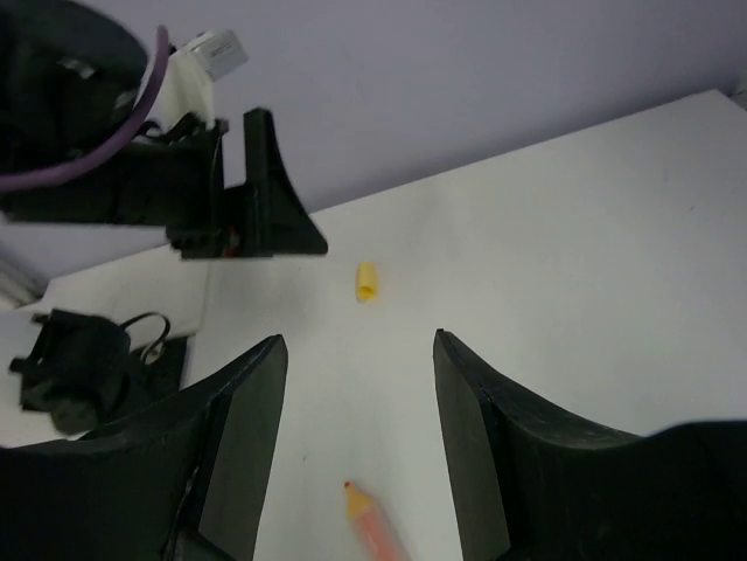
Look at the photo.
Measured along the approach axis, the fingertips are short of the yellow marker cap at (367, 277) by 25 centimetres.
